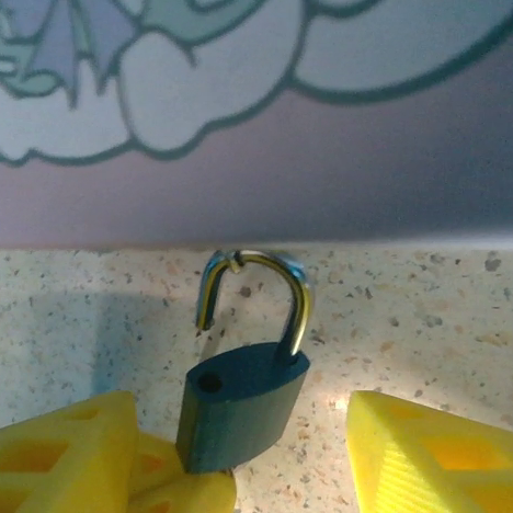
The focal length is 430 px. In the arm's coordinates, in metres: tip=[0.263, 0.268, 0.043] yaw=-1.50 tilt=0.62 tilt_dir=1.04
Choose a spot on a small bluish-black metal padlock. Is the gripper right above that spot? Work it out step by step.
Small bluish-black metal padlock: pixel (242, 409)
Going straight down, the gripper lands at: (299, 365)
Offset right in the image ≈ 0.008 m (measured in the arm's xy plane; from this camera angle, the point appears left of the landing spot)
Offset up in the image ≈ 0.009 m (measured in the arm's xy plane; from this camera angle, the point appears below the landing spot)
Image right, in the arm's axes = (cos(yaw), sin(yaw)) = (cos(-1.50), sin(-1.50)) = (0.071, -0.997)
Image up, in the arm's axes = (-sin(yaw), cos(yaw)) = (0.997, 0.071)
Move = offset right * image right + offset up * image up = 0.008 * (0.071, -0.997) + 0.009 * (0.997, 0.071) = (0.010, -0.007) m
New position = tip + move = (0.263, 0.268) + (0.010, -0.007) = (0.273, 0.261) m
Distance to move = sqrt(0.010^2 + (-0.007)^2) = 0.012 m
Lined up (within 0.02 m)? 0.012 < 0.02, so yes
